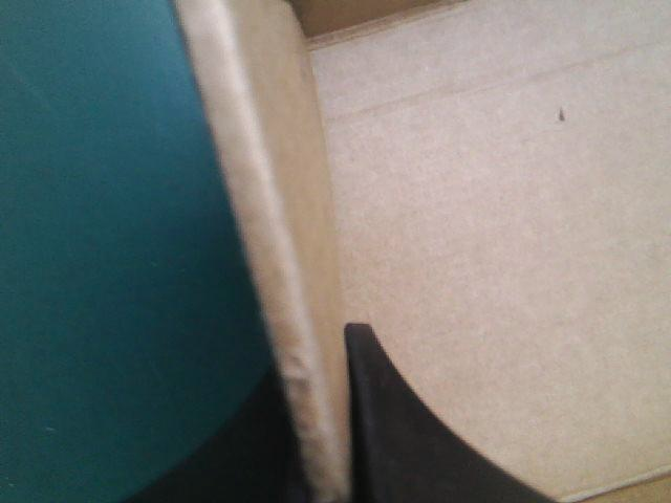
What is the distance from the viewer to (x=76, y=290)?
173mm

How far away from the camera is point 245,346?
180 millimetres

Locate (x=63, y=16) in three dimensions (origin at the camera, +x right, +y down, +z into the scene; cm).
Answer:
(-8.0, -6.3, 15.6)

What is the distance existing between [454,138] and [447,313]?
0.185 ft

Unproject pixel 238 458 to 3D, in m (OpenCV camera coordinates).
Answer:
(-0.012, 0.030, 0.068)

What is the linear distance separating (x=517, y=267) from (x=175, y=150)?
115mm

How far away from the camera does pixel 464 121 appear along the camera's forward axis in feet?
0.522

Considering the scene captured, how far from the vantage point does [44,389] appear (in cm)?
18.0

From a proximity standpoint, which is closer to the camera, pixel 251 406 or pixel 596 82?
pixel 251 406

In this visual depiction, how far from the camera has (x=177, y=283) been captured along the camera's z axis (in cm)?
17.5

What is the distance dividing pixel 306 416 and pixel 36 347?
0.140m

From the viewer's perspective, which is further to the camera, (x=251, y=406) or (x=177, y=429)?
(x=177, y=429)

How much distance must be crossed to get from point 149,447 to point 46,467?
0.122 feet

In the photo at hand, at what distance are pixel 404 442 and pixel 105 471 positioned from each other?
0.519ft

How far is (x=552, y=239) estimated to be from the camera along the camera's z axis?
6.52 inches

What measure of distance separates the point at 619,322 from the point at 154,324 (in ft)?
0.505

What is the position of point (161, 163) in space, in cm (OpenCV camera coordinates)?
(-5.4, -2.0, 16.6)

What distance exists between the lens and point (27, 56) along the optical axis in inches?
6.20

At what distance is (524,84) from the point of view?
158 millimetres

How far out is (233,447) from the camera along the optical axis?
0.231 ft

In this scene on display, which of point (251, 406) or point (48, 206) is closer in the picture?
point (251, 406)
